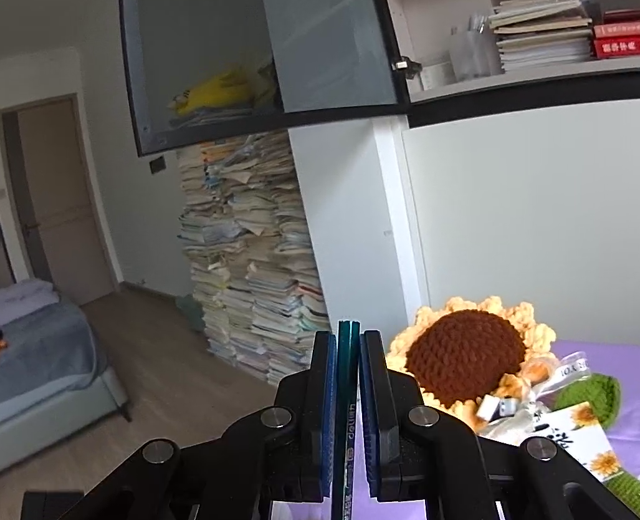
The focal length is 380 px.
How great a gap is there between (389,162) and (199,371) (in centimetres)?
133.5

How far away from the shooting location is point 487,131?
588 millimetres

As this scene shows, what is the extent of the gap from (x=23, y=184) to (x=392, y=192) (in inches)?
144.78

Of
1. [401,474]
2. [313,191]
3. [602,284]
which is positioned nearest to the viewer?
[401,474]

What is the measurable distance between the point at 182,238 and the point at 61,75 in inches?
118.66

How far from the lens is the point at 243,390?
4.663 ft

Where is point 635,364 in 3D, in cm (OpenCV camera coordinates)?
(36.1, 12.7, 32.1)

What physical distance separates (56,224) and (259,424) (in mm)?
3940

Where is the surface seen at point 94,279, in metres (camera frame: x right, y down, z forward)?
(-2.243, 0.209, 3.347)

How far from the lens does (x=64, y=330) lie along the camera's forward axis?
1152 mm

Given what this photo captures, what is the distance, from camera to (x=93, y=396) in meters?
1.178

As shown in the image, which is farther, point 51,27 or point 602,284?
point 51,27

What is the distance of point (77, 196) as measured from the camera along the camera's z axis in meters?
3.225

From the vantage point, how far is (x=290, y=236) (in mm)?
1050

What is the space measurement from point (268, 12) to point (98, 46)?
10.647ft

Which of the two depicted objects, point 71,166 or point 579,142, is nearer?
point 579,142

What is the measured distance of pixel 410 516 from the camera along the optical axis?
259 mm

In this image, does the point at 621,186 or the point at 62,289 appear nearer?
the point at 621,186

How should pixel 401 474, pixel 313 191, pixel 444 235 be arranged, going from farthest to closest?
pixel 313 191 > pixel 444 235 > pixel 401 474

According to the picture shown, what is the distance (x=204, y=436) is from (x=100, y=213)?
3040 mm

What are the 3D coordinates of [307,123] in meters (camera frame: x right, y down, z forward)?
(-0.020, -0.196, 0.529)

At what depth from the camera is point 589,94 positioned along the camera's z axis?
1.514ft

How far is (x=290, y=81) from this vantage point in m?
0.516
